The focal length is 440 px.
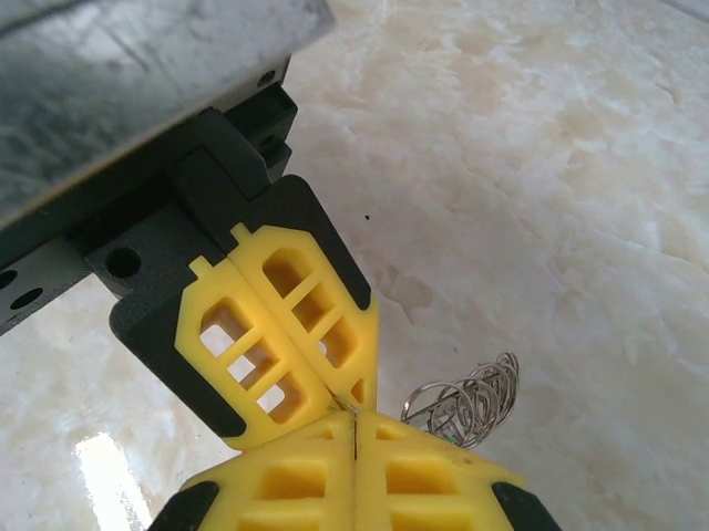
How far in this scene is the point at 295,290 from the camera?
0.101 m

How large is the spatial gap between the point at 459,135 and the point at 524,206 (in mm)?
84

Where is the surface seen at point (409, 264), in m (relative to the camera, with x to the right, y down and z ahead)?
(0.038, -0.004, 0.302)

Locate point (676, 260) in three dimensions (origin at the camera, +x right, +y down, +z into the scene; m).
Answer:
(0.222, -0.007, 0.298)

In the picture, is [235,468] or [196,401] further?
[196,401]

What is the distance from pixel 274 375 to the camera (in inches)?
3.86

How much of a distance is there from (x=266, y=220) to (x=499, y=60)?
39.3 cm

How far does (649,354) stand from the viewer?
26.7 cm

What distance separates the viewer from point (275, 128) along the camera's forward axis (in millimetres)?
131

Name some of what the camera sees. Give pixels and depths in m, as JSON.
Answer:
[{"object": "marbled table", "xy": [532, 166], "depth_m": 0.342}]

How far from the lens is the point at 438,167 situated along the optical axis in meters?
0.344

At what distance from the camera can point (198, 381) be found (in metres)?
0.089

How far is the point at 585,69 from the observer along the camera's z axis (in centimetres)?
39.8

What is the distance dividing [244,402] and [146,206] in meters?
0.047

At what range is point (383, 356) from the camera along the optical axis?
0.887 feet

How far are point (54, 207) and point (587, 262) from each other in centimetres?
30.9

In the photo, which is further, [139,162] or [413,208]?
[413,208]

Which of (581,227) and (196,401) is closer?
(196,401)
